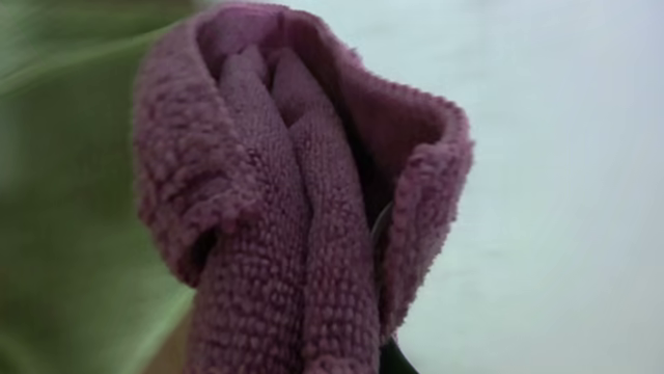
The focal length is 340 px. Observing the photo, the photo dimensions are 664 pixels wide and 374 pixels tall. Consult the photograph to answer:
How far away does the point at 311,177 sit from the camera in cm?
7.8

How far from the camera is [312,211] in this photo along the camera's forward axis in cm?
7.6

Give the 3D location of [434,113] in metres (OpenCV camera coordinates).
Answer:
(0.024, -0.018, 0.080)

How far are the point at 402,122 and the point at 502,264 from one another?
0.306 metres

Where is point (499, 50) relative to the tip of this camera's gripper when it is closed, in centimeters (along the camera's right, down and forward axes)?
(12.2, -13.4, 15.0)

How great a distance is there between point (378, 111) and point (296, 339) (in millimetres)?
57

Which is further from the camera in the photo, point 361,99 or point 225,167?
point 361,99

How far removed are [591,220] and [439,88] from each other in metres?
0.190

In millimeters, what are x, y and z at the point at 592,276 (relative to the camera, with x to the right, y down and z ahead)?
(255, 88, 330)

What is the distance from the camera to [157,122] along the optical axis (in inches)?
2.79

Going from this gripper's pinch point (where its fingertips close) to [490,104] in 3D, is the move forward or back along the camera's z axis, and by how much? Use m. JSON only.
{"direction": "forward", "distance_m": 0.164}

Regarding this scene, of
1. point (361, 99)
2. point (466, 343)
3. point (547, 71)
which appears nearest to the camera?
point (361, 99)

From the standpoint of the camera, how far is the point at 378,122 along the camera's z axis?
8.8 cm

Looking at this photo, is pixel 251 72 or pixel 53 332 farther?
pixel 53 332

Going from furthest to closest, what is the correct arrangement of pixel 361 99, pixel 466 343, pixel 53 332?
pixel 466 343 → pixel 53 332 → pixel 361 99

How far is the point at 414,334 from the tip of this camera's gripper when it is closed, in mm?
389

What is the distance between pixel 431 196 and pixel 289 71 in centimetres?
5.5

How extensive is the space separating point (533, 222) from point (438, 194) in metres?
0.287

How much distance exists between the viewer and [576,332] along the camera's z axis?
369mm

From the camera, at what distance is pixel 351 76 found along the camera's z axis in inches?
3.49

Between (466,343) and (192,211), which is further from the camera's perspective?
(466,343)

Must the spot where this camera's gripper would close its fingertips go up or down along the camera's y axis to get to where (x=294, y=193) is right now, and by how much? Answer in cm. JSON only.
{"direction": "up", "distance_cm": 3.2}

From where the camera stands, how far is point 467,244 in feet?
1.075

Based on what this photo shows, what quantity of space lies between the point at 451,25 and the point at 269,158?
219 mm

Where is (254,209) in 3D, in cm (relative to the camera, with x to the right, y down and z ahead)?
(-1.6, 0.4, 6.5)

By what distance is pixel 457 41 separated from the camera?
0.242 meters

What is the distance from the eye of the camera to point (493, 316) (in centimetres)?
37.3
